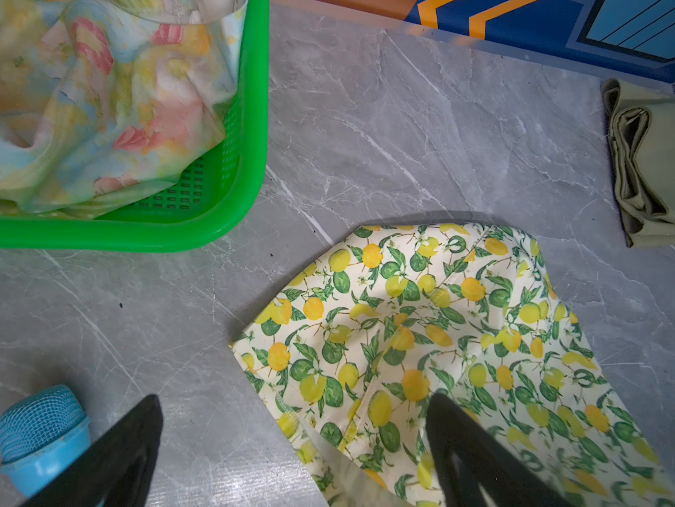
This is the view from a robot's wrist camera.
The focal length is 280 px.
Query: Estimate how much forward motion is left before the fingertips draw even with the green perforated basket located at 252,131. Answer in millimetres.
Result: Approx. 147 millimetres.
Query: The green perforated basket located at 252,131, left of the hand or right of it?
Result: Left.
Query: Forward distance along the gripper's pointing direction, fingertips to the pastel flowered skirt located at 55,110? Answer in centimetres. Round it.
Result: Approx. 14 centimetres.
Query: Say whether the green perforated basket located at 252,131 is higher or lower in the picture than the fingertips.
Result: Higher.
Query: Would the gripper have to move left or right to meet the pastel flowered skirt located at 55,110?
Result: Left.
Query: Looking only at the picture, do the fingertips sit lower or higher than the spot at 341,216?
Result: Lower.
